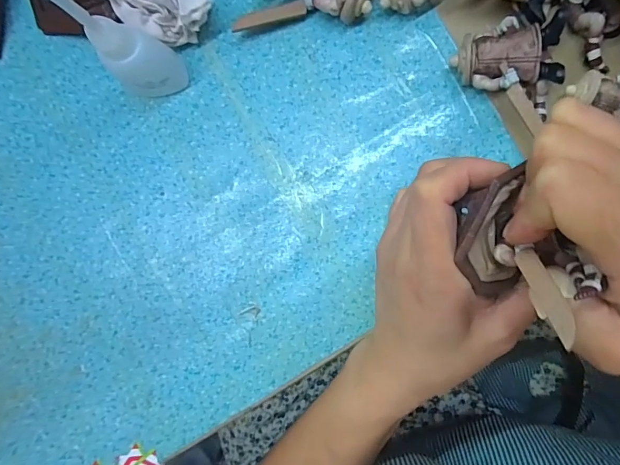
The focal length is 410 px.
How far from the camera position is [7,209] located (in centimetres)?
28.8

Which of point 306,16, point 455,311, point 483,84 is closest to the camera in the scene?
point 455,311

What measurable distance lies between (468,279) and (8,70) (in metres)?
0.306

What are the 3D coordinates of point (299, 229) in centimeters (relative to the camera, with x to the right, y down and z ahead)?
(-0.6, -0.2, 26.3)

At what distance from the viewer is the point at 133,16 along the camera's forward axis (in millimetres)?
243

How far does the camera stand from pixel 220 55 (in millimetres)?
267

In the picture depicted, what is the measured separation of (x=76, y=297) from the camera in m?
0.280

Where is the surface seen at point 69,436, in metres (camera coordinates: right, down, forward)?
(-0.154, 0.132, 0.282)

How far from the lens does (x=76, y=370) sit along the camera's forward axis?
28.3 centimetres

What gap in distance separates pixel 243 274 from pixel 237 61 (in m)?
0.133

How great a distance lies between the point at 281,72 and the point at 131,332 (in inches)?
7.53

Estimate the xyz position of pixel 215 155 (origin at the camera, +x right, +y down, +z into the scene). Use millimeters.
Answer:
(-58, -48, 269)

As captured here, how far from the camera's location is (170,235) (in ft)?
0.893

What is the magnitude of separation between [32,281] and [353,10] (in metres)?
0.261

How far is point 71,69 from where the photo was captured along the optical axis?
28.0 cm

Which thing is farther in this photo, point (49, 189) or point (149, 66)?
point (49, 189)

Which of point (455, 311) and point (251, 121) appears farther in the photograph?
point (251, 121)

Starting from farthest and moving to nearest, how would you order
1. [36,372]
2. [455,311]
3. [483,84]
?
1. [36,372]
2. [483,84]
3. [455,311]

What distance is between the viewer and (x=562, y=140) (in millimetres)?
136

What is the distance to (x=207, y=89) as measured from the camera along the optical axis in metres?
0.268

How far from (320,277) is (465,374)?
0.105 meters

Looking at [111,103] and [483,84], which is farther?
[111,103]

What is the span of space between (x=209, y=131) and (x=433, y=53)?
148 mm
